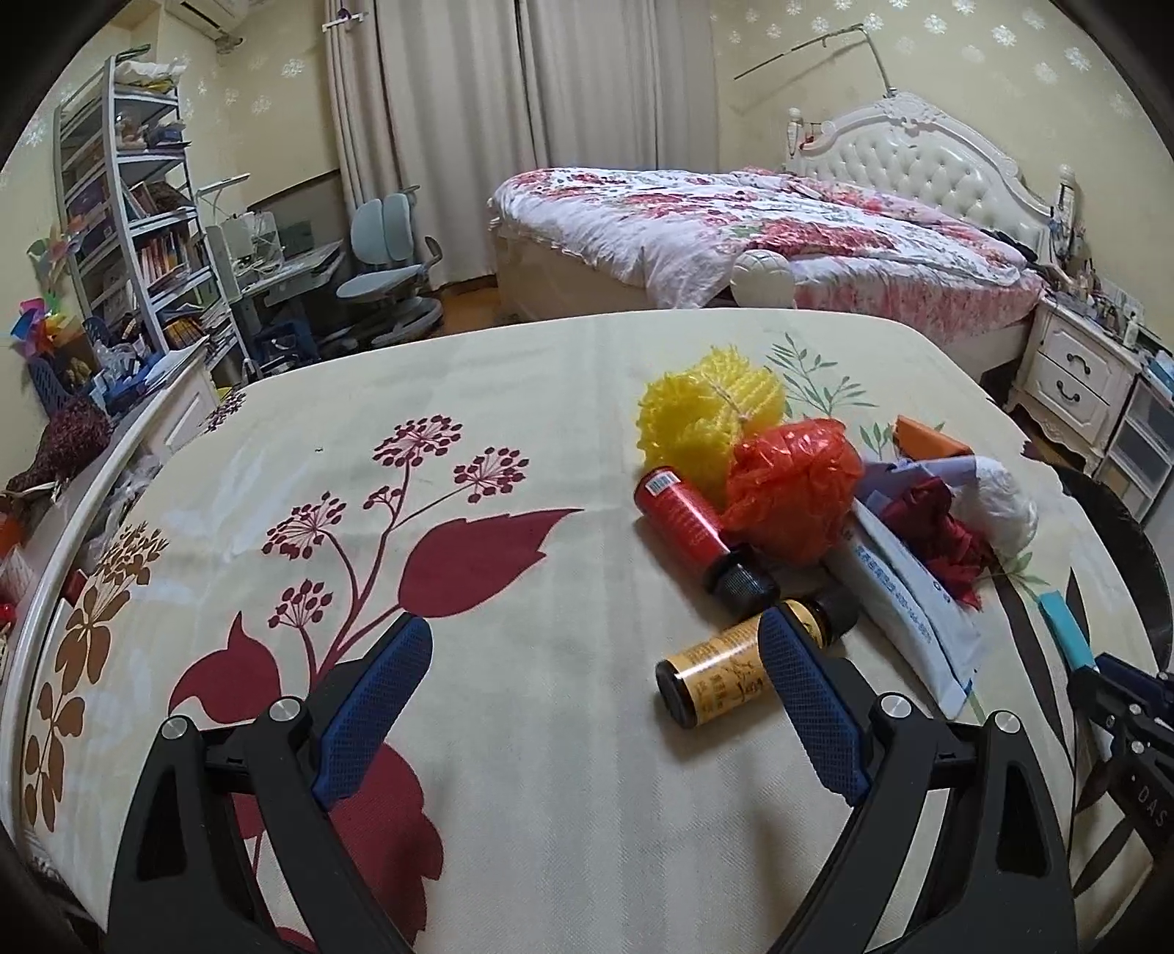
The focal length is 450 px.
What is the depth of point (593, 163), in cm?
231.7
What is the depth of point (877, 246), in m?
0.691
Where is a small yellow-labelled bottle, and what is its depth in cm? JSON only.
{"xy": [715, 677], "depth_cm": 11.7}
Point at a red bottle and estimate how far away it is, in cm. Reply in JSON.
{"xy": [674, 508], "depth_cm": 17.0}
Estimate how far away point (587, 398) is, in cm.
27.4
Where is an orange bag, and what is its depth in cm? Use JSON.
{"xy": [792, 478], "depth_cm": 13.7}
